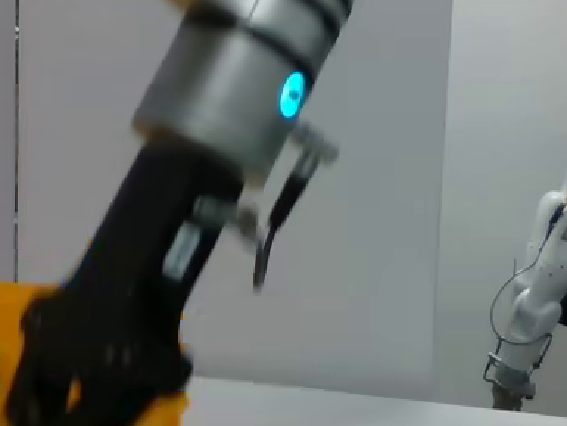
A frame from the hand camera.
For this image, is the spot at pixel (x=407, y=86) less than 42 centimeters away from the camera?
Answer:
No.
